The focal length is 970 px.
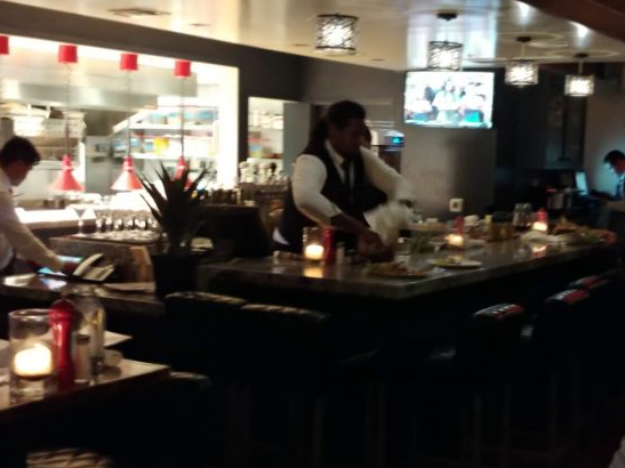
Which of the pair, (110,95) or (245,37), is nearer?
(245,37)

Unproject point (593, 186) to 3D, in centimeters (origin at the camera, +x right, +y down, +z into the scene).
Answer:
(343, -58, 1174)

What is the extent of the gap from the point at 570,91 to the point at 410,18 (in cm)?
267

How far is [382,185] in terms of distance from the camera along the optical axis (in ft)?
19.6

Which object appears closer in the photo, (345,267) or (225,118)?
(345,267)

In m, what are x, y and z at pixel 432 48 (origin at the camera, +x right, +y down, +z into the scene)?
(0.80, -1.23, 6.42)

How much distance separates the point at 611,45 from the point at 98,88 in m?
5.41

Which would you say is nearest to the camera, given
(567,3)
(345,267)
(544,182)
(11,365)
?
(11,365)

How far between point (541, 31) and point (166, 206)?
3.78 m

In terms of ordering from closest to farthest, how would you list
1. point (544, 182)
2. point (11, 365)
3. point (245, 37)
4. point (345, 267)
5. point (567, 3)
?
point (11, 365)
point (345, 267)
point (567, 3)
point (245, 37)
point (544, 182)

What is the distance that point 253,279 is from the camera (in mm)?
4691

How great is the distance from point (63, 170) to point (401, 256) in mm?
5077

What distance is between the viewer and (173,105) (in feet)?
39.3

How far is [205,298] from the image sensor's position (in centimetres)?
418

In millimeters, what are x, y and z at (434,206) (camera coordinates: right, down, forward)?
(1471, -338, 11656)

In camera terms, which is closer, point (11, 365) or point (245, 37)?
point (11, 365)

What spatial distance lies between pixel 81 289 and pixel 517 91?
7.94 meters

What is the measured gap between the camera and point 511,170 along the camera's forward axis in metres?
11.5

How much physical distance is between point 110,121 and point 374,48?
3.70 meters

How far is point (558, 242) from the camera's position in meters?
6.71

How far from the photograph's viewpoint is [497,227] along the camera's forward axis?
681 cm

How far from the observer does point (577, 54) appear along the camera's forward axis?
28.9 feet

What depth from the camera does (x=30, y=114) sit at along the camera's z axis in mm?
9876
